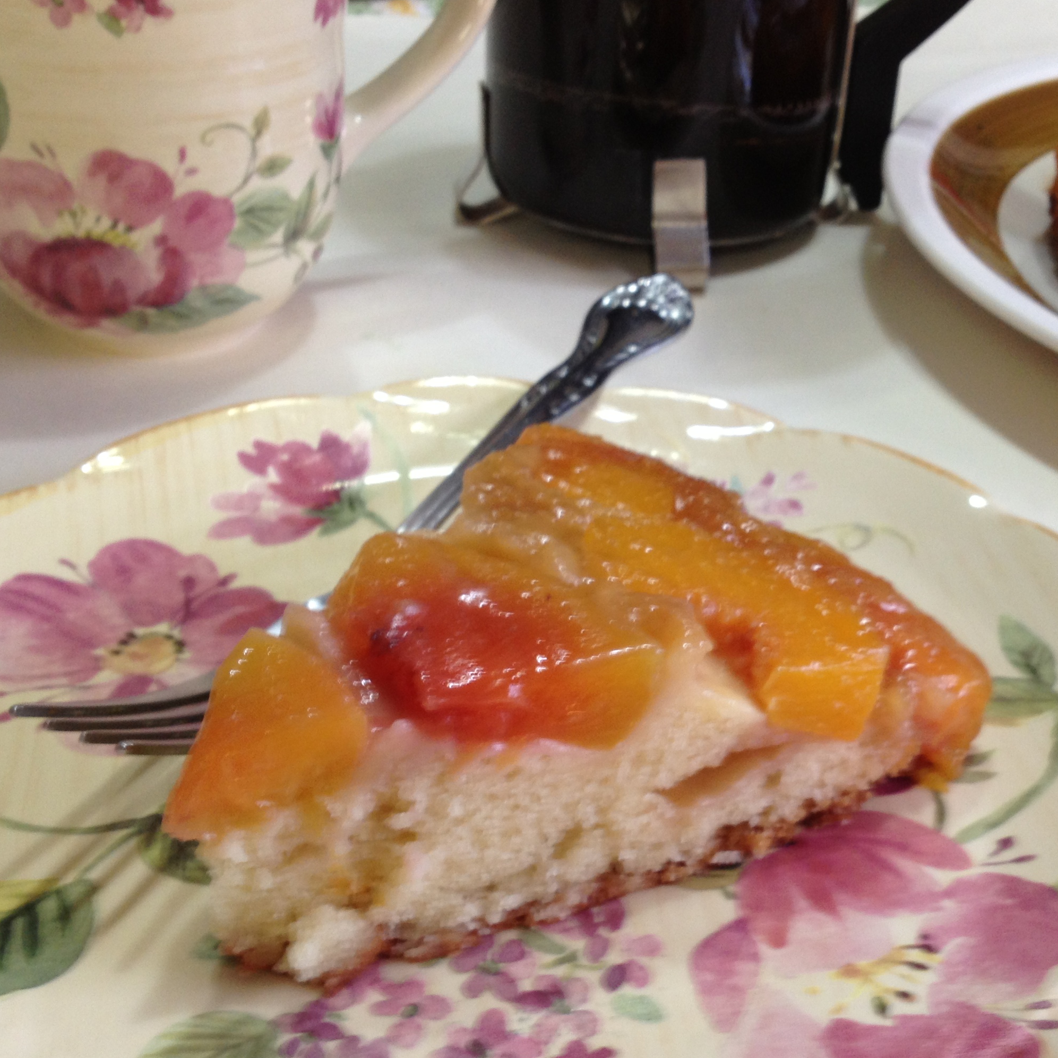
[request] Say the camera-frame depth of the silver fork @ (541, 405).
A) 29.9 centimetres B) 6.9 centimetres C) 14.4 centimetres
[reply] A
